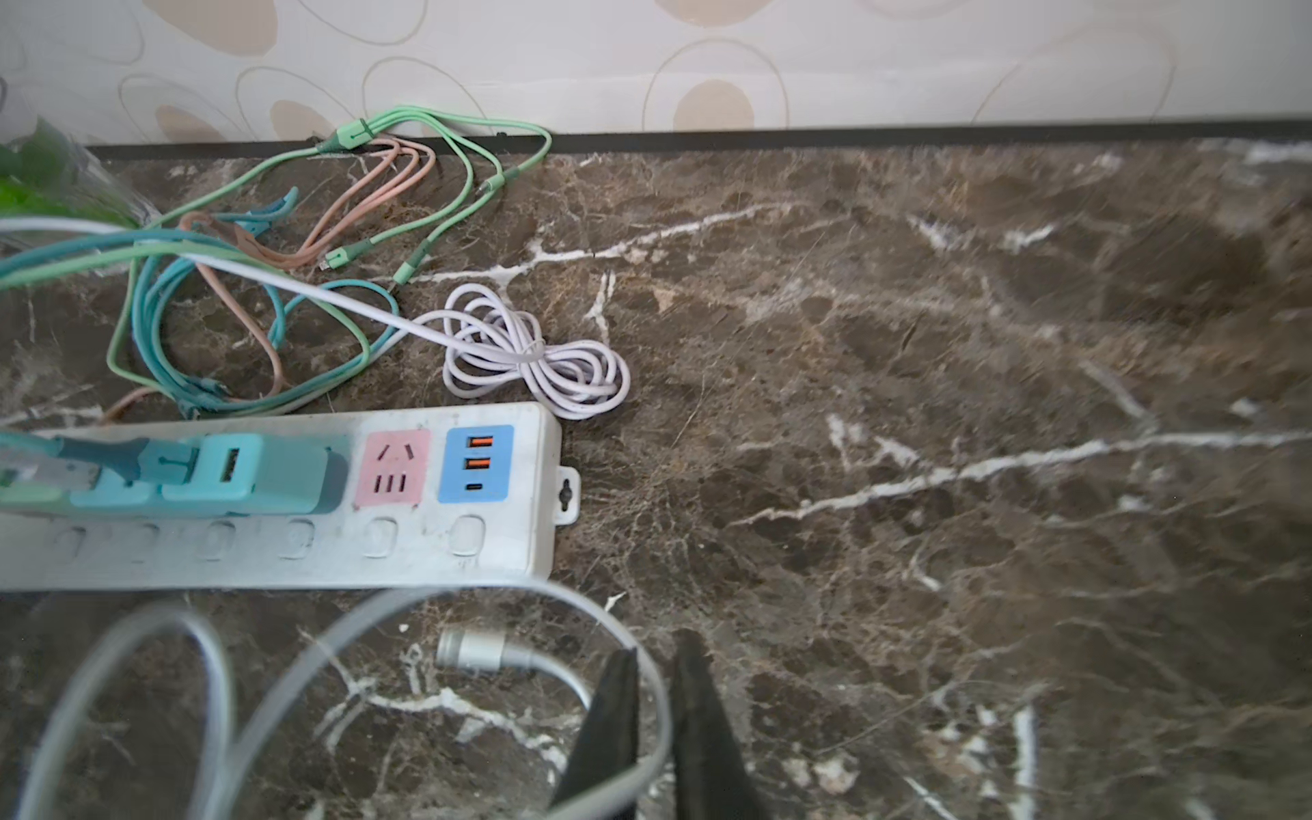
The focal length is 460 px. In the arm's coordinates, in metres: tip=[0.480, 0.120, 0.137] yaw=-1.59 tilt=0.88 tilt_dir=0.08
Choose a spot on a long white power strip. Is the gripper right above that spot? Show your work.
Long white power strip: pixel (284, 540)
Where the gripper would land: (689, 645)
Offset right in the picture ≈ -0.185 m
Offset up in the picture ≈ 0.039 m
Picture right, in the arm's axes = (cos(yaw), sin(yaw)) = (cos(-1.59), sin(-1.59)) = (-0.019, -1.000)
Picture up, in the arm's axes = (-sin(yaw), cos(yaw)) = (1.000, -0.019)
Move = offset right × picture right + offset up × picture up = -0.185 × (-0.019, -1.000) + 0.039 × (1.000, -0.019) = (0.043, 0.184) m
New position = tip + move = (0.480, 0.120) + (0.043, 0.184) = (0.523, 0.304) m
Length of the move = √(0.043² + 0.184²) = 0.189 m
Lined up (within 0.02 m)? 0.189 ≥ 0.02, so no
